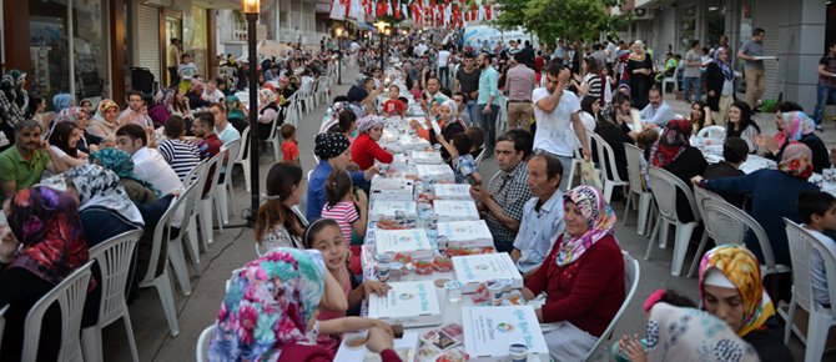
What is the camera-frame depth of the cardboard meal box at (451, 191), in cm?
502.3
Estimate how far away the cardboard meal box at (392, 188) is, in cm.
497.3
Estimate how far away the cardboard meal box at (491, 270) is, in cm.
330.3
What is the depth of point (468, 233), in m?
3.867
